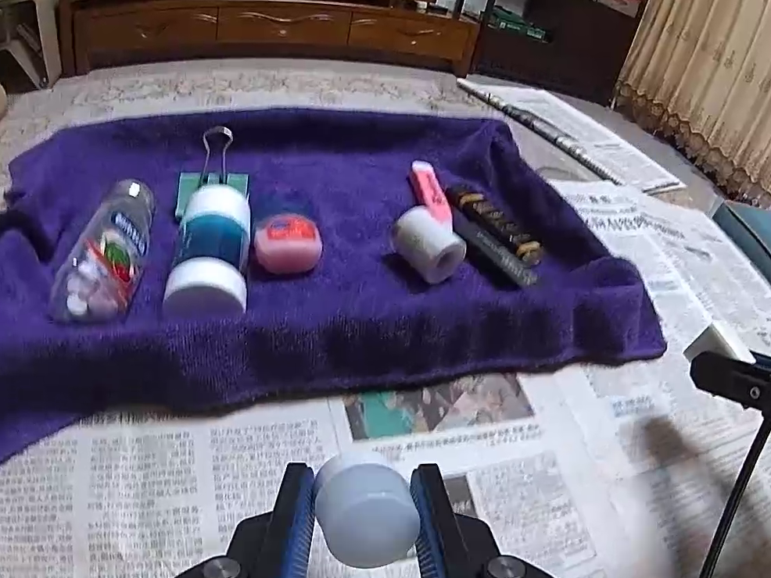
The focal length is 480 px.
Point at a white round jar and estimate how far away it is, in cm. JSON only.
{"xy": [368, 510], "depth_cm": 10.2}
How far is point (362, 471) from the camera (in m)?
0.108
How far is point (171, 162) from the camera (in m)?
0.289
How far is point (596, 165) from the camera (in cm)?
42.9
